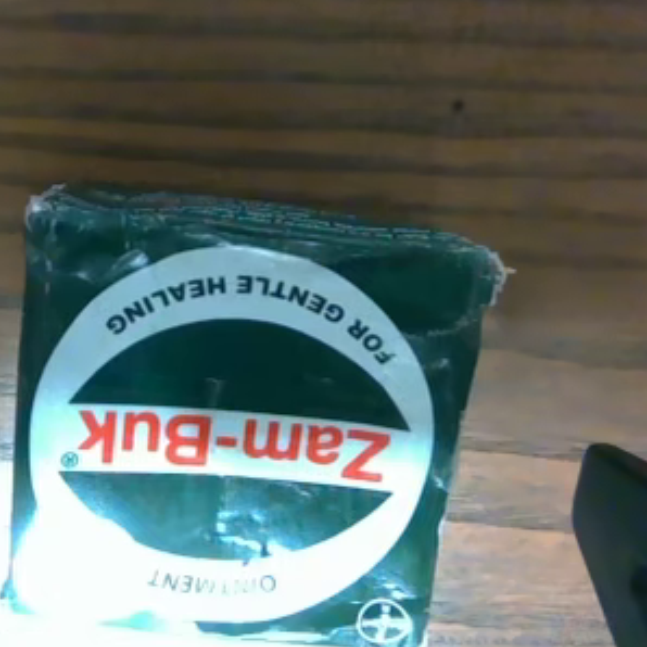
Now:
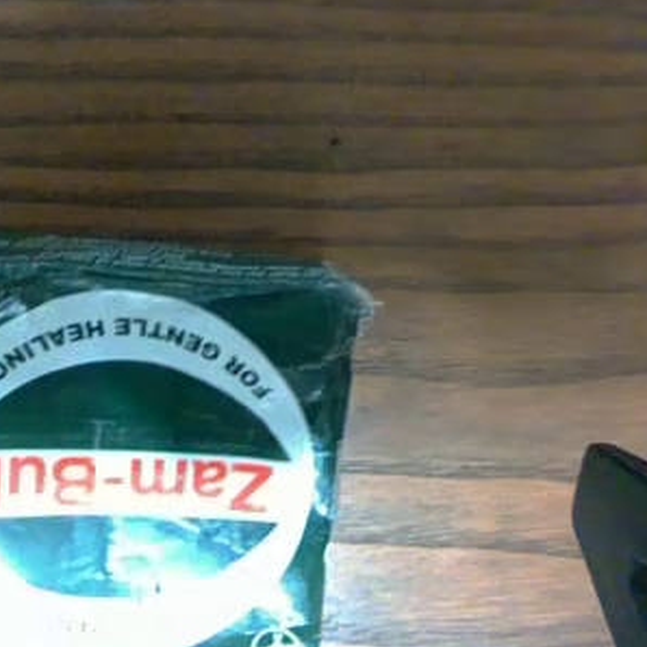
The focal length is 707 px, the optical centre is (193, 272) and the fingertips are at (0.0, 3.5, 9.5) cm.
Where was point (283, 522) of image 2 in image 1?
[397, 492]
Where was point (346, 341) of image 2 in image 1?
[478, 308]
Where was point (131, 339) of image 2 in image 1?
[252, 298]
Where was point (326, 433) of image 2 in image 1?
[449, 402]
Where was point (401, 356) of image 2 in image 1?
[512, 331]
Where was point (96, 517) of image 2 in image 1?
[207, 478]
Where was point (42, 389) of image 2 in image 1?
[160, 345]
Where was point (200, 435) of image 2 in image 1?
[318, 399]
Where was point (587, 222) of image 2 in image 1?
out of view
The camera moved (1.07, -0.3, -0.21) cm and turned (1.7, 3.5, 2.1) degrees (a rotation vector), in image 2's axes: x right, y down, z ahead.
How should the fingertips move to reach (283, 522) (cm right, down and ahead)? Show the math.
Same point in image 1: (397, 492)
Lens distortion: small
Without the rotation = (397, 492) rotated by (-1.7, -3.5, -2.1) degrees = (361, 505)
Disparity in x = 361 − 283 = 78 px
Pixels from centre = 361 − 193 = 168 px
Depth = (focal length × move right − pixels from centre × move ahead) ÷ disparity = (707 × 1.07 − 168 × (-0.21)) ÷ 78 = (756.49 − (-35.28)) ÷ 78 = 791.77 ÷ 78 = 10.2 cm
Right of the camera = (x − centre x) × depth ÷ focal length = (283 − 193) × 10.2 ÷ 707 = 1.3 cm
Down from the camera = (y − centre y) × depth ÷ focal length = (522 − 272) × 10.2 ÷ 707 = 3.6 cm
Offset = (right, down, depth) − fingertips = (1.3, 3.6, 10.2) − (0.0, 3.5, 9.5) = (1.3, 0.1, 0.7) cm
Between the fingers? maybe
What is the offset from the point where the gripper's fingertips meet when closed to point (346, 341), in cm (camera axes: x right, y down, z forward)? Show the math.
Same point in image 1: (478, 308)
Lens distortion: small
Without the rotation = (478, 308) rotated by (-1.7, -3.5, -2.1) degrees = (431, 319)
Disparity in x = 431 − 346 = 85 px
Pixels from centre = 431 − 193 = 238 px
Depth = (focal length × move right − pixels from centre × move ahead) ÷ disparity = (707 × 1.07 − 238 × (-0.21)) ÷ 85 = (756.49 − (-49.98)) ÷ 85 = 806.47 ÷ 85 = 9.5 cm
Right of the camera = (x − centre x) × depth ÷ focal length = (346 − 193) × 9.5 ÷ 707 = 2.1 cm
Down from the camera = (y − centre y) × depth ÷ focal length = (341 − 272) × 9.5 ÷ 707 = 0.9 cm
Offset = (right, down, depth) − fingertips = (2.1, 0.9, 9.5) − (0.0, 3.5, 9.5) = (2.1, -2.6, 0.0) cm
Between the fingers? no
